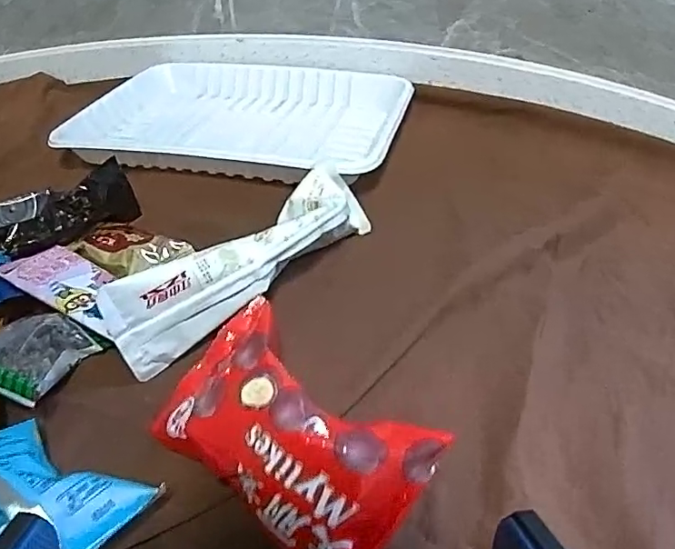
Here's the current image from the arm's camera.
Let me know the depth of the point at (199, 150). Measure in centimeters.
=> Its depth is about 39.5 cm.
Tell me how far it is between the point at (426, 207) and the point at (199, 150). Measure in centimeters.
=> It comes to 16.9 cm.
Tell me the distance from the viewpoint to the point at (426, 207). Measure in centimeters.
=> Its depth is about 38.5 cm.
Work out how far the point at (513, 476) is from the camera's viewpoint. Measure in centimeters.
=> Roughly 21.9 cm from the viewpoint.
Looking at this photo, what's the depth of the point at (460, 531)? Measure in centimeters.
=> Close to 20.0 cm.
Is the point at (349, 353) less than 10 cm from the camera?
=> Nope
